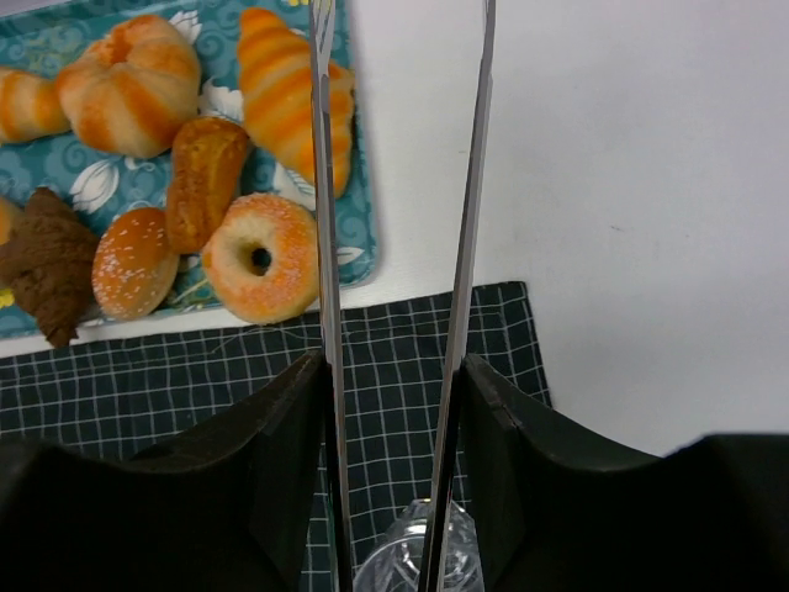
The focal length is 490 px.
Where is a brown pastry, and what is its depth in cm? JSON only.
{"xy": [210, 147], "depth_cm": 33.2}
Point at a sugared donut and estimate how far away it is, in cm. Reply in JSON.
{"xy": [261, 221], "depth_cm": 32.8}
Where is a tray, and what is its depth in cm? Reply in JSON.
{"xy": [102, 185], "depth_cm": 38.6}
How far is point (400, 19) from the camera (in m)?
0.369
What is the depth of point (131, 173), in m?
0.384
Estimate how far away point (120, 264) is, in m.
0.328
